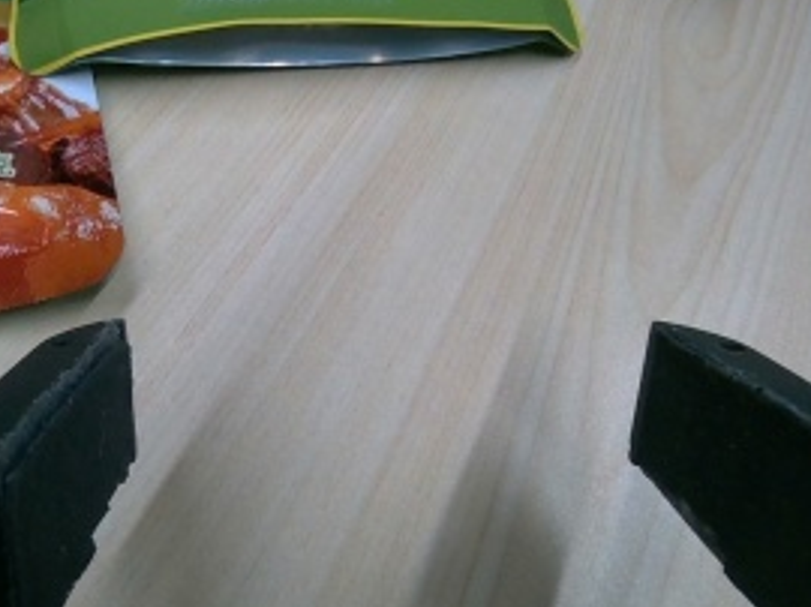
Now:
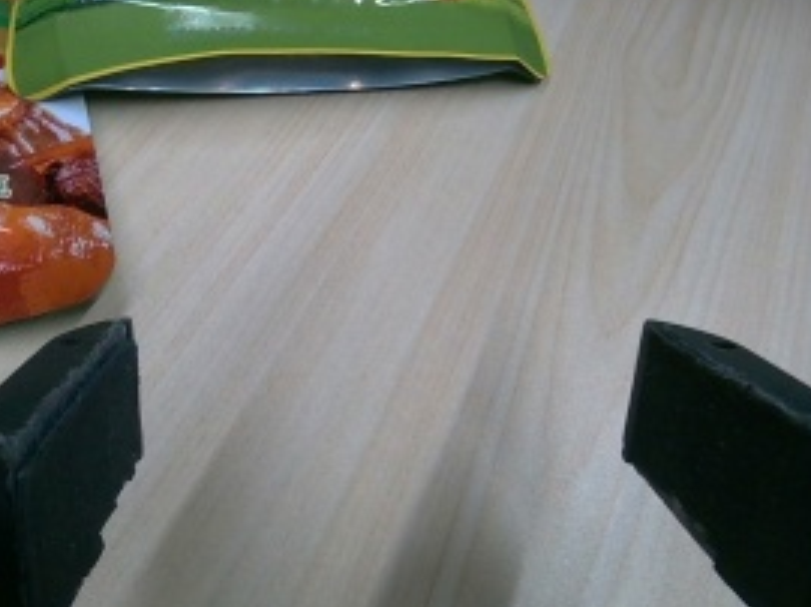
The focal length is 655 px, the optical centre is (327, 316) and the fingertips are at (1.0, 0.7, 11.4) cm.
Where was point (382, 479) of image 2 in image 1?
[410, 475]
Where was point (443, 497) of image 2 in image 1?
[475, 494]
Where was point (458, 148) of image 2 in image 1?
[486, 124]
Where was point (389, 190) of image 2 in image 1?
[414, 167]
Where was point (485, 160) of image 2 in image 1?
[514, 136]
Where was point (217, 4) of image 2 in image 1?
out of view
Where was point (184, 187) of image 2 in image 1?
[197, 166]
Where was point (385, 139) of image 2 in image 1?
[409, 115]
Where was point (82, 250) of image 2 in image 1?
[90, 232]
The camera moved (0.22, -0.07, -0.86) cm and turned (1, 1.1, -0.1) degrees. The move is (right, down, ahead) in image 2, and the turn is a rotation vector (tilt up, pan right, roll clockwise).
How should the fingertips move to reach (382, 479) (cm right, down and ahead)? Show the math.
Match in image 1: (410, 475)
Lens distortion: small
Without the rotation = (410, 475) rotated by (-1, -1.1, 0.1) degrees = (397, 487)
Parallax in x = 397 − 382 = 15 px
Pixels from centre = 397 − 327 = 70 px
Depth = (focal length × move right − pixels from centre × move ahead) ÷ parallax = (655 × 0.22 − 70 × (-0.86)) ÷ 15 = (144.1 − (-60.2)) ÷ 15 = 204.3 ÷ 15 = 13.6 cm
Right of the camera = (x − centre x) × depth ÷ focal length = (382 − 327) × 13.6 ÷ 655 = 1.1 cm
Down from the camera = (y − centre y) × depth ÷ focal length = (479 − 316) × 13.6 ÷ 655 = 3.4 cm
From the fingertips = (right, down, depth) − fingertips = (1.1, 3.4, 13.6) − (1.0, 0.7, 11.4) = (0.1, 2.7, 2.2) cm
Between the fingers? no
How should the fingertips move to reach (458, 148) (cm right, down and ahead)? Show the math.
Match in image 1: (486, 124)
Lens distortion: small, but the shift is too small to rely on once the turn is undone
Depth by eye ≈ 17.5 cm
Right of the camera = (x − centre x) × depth ÷ focal length = (458 − 327) × 17.5 ÷ 655 = 3.5 cm
Down from the camera = (y − centre y) × depth ÷ focal length = (148 − 316) × 17.5 ÷ 655 = -4.5 cm
From the fingertips = (right, down, depth) − fingertips = (3.5, -4.5, 17.5) − (1.0, 0.7, 11.4) = (2.5, -5.2, 6.1) cm
Between the fingers? no
